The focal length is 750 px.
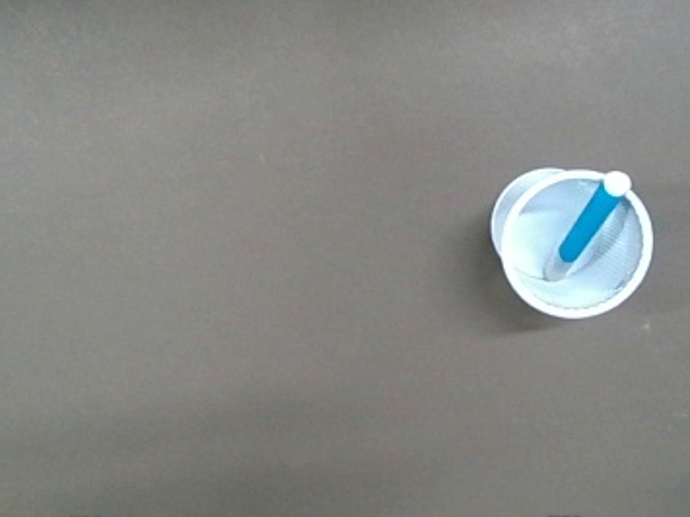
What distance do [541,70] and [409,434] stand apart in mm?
286

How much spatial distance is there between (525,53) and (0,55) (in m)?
0.388

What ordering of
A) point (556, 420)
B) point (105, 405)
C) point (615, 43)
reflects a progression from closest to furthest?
point (615, 43) → point (556, 420) → point (105, 405)

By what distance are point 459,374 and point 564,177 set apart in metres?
0.180

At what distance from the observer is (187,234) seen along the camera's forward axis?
57.5cm

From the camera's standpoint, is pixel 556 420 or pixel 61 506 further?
pixel 61 506

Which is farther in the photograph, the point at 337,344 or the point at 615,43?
the point at 337,344

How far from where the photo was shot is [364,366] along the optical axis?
57.4cm

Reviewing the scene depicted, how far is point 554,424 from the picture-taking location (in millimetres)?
564

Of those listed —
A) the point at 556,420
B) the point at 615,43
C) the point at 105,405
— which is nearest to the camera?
the point at 615,43

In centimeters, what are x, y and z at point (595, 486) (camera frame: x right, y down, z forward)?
(19.2, 17.5, 56.7)

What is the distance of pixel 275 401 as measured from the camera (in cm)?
58.5

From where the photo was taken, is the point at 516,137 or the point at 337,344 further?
the point at 337,344

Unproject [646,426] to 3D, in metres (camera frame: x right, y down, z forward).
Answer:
(0.227, 0.127, 0.557)

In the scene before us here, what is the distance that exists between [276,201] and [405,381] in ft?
0.550

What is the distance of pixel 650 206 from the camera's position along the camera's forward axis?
53.5 cm

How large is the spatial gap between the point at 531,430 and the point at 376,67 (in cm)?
29.5

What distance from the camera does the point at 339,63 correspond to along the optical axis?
546 millimetres

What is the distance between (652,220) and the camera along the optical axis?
0.536m

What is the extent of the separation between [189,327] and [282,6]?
249 mm

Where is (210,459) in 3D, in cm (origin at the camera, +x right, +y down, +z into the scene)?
(-10.7, 16.1, 59.8)

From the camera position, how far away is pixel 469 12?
0.531 metres

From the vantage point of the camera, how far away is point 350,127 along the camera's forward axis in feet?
1.807
